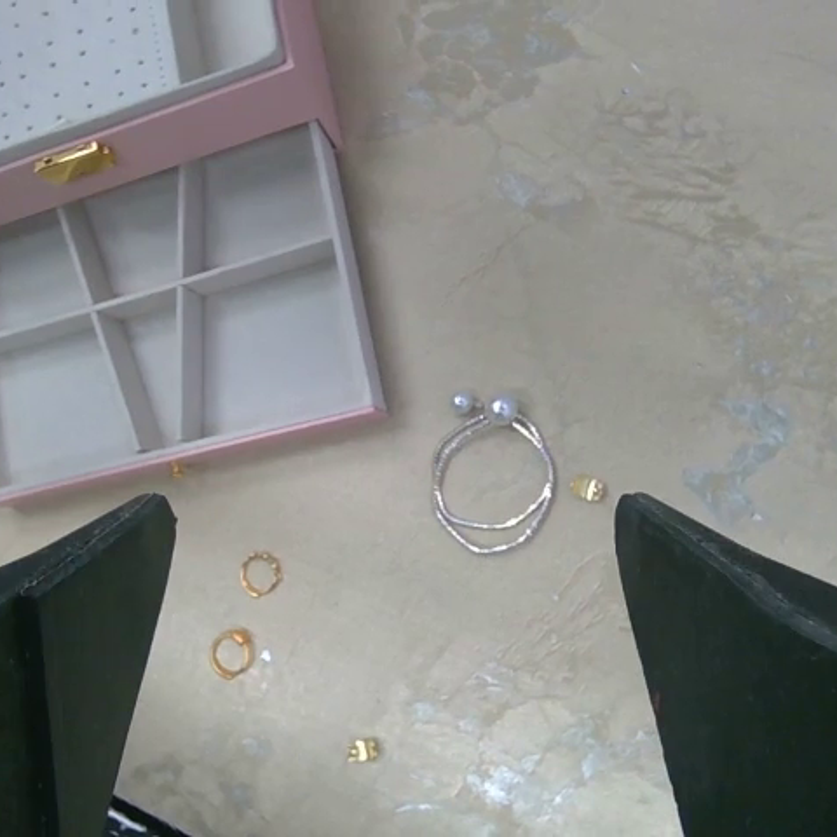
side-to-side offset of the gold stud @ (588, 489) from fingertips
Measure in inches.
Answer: Right by 3 inches
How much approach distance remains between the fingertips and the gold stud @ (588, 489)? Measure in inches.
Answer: 4 inches
